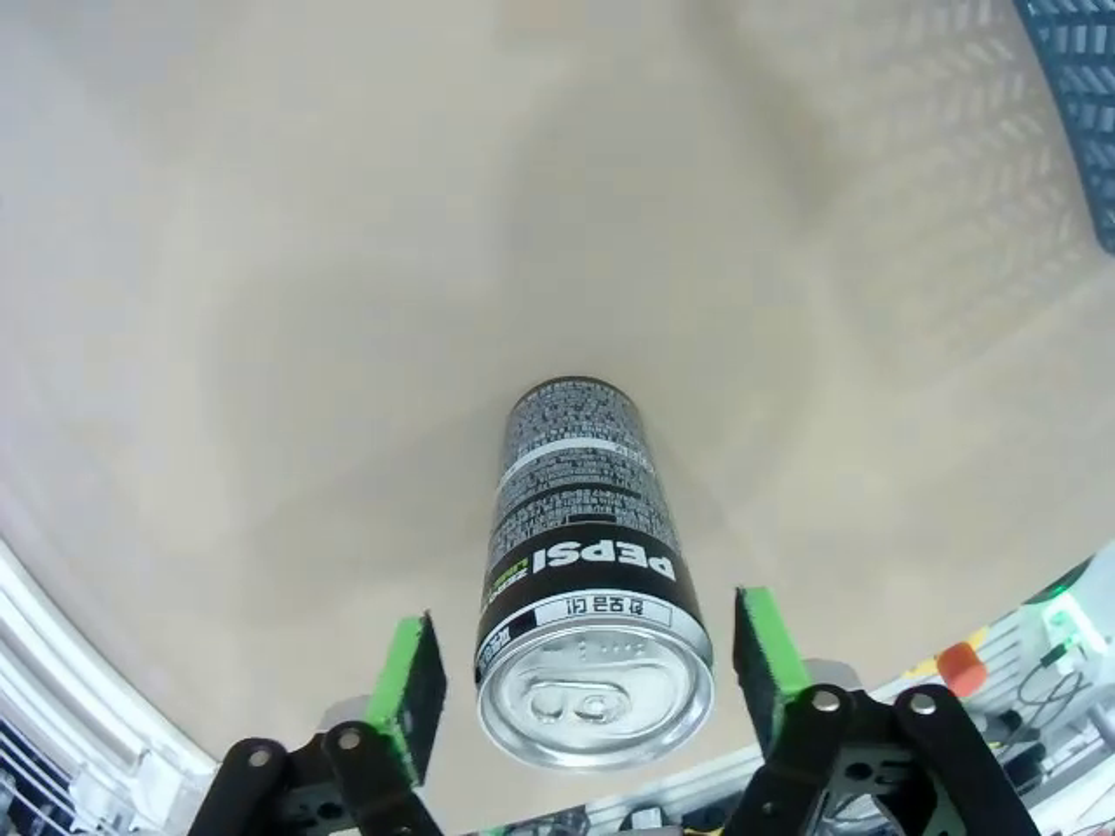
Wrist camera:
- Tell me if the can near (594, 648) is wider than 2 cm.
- Yes.
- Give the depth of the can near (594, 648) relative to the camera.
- 12.0 cm.
